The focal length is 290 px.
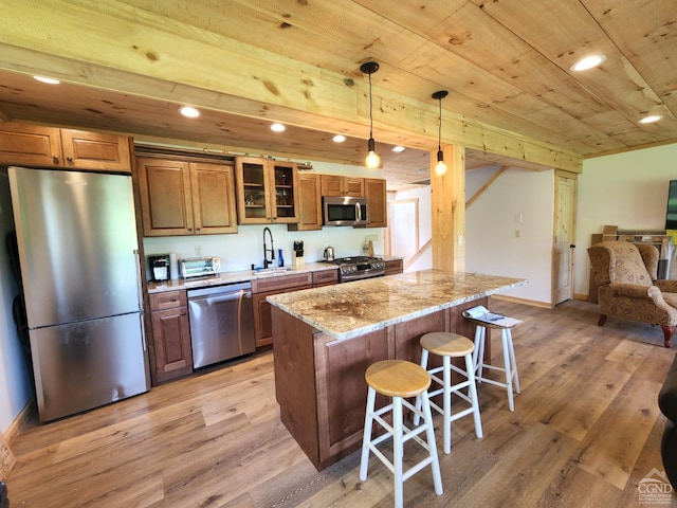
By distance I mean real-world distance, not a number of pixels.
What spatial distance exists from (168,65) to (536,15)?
1.99 metres

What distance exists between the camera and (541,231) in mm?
4590

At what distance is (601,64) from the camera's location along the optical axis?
6.75 ft

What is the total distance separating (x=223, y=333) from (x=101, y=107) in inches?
84.4

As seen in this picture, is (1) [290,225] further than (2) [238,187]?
Yes

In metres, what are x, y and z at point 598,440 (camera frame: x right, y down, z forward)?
(1.62, 1.17, 1.79)

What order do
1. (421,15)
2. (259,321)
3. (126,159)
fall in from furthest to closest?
(259,321) > (126,159) > (421,15)

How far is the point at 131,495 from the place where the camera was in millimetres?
1530

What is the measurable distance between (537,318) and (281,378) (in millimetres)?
3893

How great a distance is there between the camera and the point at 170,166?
9.47 feet

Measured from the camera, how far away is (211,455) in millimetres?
1786

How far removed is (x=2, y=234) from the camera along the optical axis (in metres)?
2.11

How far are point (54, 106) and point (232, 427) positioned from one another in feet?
8.80

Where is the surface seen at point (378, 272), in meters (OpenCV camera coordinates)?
(0.56, 0.26, 4.02)

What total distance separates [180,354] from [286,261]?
1.69m

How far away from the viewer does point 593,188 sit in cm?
472

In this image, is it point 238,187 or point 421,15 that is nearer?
point 421,15

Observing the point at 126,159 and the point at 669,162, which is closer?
the point at 126,159

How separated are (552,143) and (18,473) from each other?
6124 mm

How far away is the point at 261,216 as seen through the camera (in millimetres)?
3484

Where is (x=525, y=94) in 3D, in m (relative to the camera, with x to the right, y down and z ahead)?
(1.62, -1.39, 2.49)

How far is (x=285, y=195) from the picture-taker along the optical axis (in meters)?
3.71

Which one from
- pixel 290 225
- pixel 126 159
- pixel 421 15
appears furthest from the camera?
pixel 290 225
